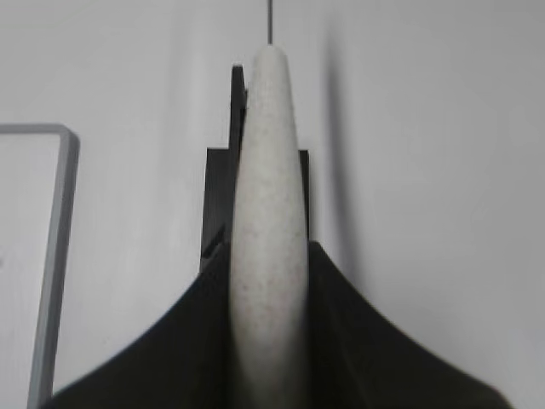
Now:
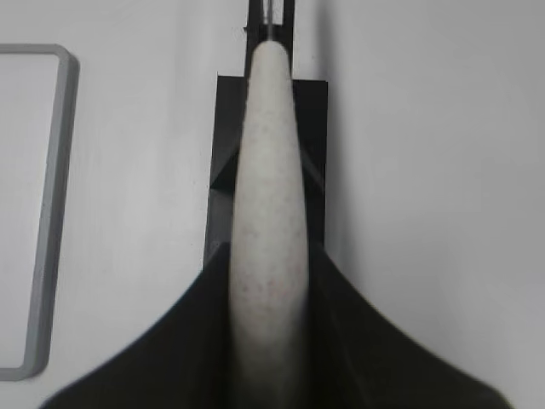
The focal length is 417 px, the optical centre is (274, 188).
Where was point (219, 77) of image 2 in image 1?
[208, 150]
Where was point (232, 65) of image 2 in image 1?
[220, 138]
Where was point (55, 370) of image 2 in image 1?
out of view
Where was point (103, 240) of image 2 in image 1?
[100, 308]
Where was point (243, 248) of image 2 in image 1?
moved
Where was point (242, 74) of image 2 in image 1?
[227, 146]
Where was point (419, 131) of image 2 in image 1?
[393, 193]
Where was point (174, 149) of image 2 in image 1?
[167, 217]
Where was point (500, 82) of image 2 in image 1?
[463, 145]
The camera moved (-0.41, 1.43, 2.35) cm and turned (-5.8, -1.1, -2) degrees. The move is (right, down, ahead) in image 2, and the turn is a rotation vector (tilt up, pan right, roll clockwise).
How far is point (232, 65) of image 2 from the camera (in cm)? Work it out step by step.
In image 1: (220, 138)
Lens distortion: small
Corrected for the turn = (220, 138) rotated by (5.8, 1.1, 2) degrees = (230, 93)
Disparity in y = 93 - 65 = 28 px
Pixels from centre = 93 - 188 = -95 px
Depth = (focal length * move down - pixels from centre * move ahead) / disparity = (417 * 1.43 - (-95) * 2.35) / 28 = (596.31 - (-223.25)) / 28 = 819.56 / 28 = 29.3 cm
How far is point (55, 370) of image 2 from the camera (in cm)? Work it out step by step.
In image 1: out of view, so can't triangulate
Depth by eye ~ 26.4 cm
